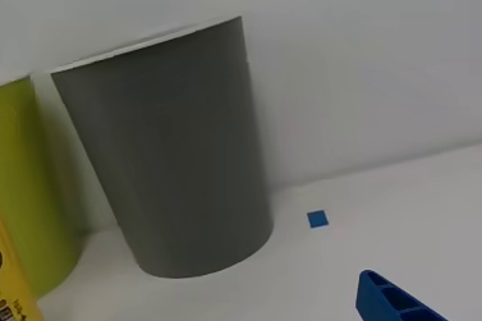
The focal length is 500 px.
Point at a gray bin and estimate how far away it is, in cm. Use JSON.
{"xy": [178, 148], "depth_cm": 44.8}
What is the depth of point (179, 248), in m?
0.483
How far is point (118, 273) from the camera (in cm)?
54.4
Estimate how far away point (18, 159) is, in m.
0.513
